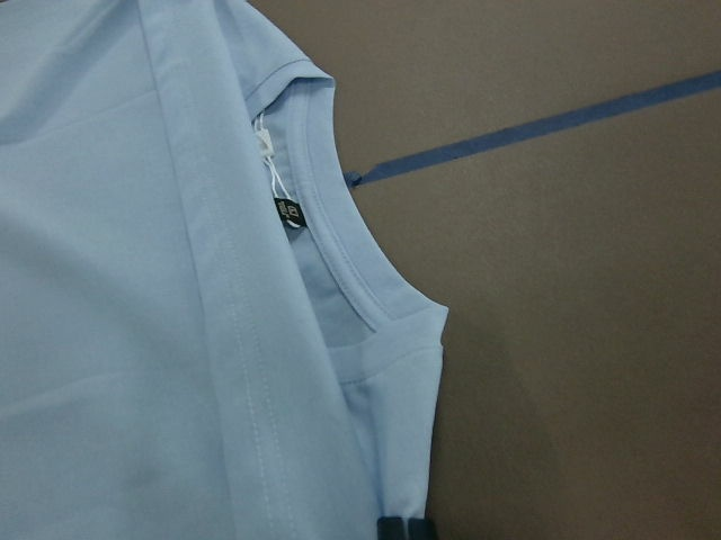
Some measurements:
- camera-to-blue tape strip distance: 26.4 cm
